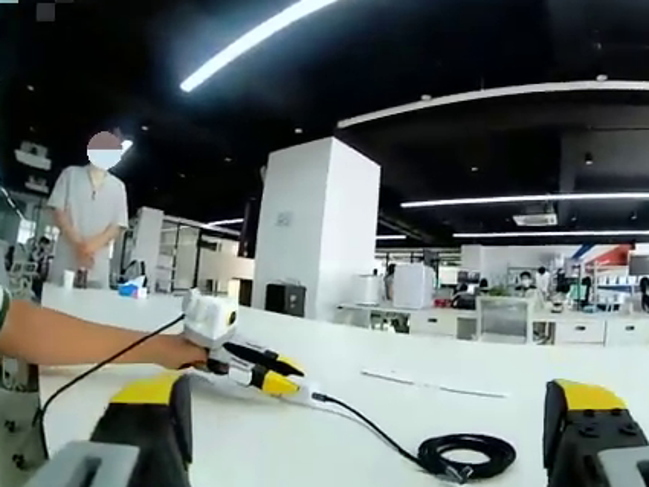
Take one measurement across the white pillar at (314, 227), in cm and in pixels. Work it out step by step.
Physical size ≈ 139.3 cm
Opposite edges: (260, 222), (374, 233)
Apparent size = √((374 − 260)² + (233 − 222)²) = 115 px
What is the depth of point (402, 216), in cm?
555.2
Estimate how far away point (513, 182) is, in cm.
459.5
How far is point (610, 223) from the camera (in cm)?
533.3
